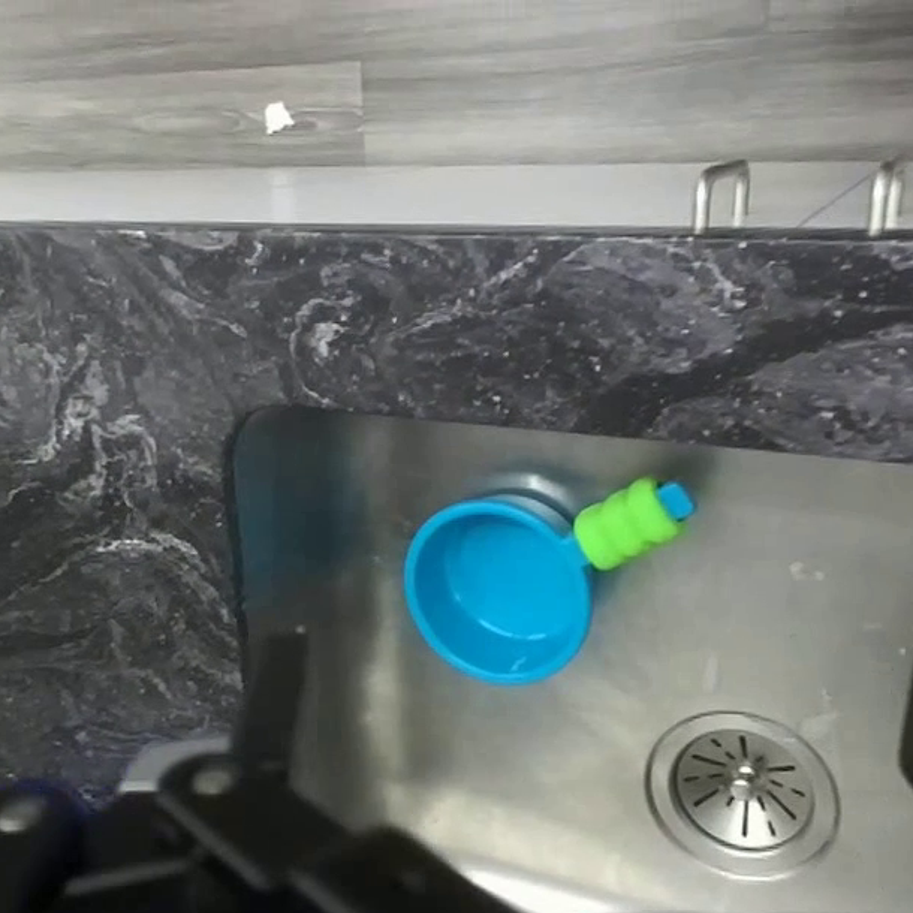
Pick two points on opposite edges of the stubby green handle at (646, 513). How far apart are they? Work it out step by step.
Real span: about 6.6 cm
Edges: (581, 549), (685, 493)
Apparent span = sqrt((685 - 581)^2 + (549 - 493)^2) = 118 px
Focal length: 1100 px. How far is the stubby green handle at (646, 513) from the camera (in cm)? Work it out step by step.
Depth = focal length * real span / apparent span = 1100 * 6.6 / 118 = 61.5 cm
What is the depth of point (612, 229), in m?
0.466
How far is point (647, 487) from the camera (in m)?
0.595
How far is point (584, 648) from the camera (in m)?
0.697
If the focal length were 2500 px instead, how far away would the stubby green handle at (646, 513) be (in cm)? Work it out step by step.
Depth = focal length * real span / apparent span = 2500 * 6.6 / 118 = 139.8 cm
